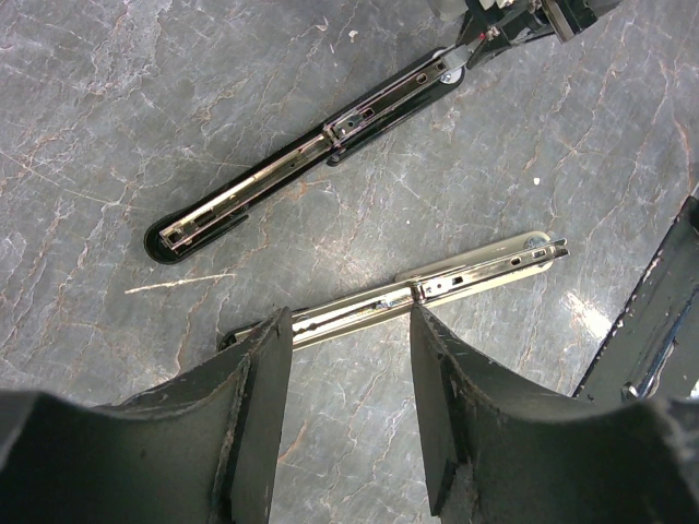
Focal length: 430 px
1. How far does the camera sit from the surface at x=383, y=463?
32 cm
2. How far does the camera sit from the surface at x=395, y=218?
34 cm
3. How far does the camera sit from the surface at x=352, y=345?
32 cm
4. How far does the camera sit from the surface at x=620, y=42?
44 cm
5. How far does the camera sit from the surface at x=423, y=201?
35 cm
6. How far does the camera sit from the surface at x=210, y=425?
7 cm
